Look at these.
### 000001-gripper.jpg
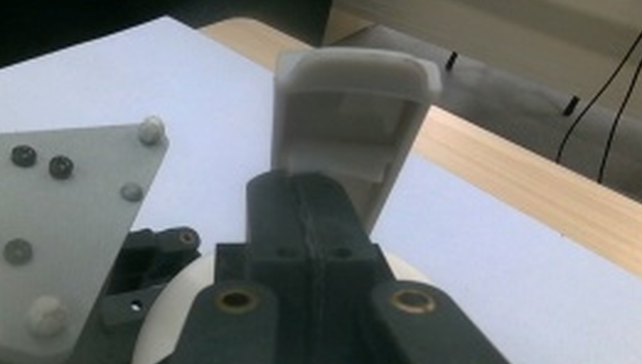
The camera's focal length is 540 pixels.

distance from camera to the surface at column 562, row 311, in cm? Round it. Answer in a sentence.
That's 29 centimetres.
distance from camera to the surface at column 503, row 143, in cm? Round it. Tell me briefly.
Maybe 45 centimetres.
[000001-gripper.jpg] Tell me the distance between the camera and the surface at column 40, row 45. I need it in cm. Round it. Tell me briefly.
Around 72 centimetres.
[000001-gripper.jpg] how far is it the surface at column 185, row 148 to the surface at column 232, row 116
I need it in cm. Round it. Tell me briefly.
Roughly 5 centimetres.
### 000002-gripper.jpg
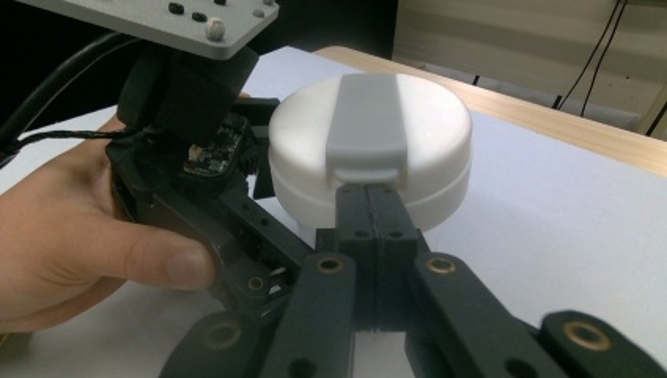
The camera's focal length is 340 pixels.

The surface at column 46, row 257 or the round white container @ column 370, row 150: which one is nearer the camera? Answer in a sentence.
The round white container @ column 370, row 150 is nearer.
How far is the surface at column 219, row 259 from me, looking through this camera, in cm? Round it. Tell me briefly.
About 11 centimetres.
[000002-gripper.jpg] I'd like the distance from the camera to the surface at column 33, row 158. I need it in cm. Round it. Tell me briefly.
Maybe 34 centimetres.
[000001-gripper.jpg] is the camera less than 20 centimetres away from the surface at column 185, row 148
no
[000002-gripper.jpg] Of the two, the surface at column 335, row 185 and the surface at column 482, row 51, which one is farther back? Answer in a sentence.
That would be the surface at column 482, row 51.
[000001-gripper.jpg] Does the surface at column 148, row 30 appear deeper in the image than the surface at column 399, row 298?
yes
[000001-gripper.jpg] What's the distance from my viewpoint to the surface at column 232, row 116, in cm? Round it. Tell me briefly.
39 centimetres from the camera.
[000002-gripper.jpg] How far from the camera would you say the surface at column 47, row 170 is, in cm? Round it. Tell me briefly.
14 centimetres.
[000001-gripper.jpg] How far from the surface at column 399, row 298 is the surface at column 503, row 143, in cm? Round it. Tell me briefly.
About 40 centimetres, straight-line.
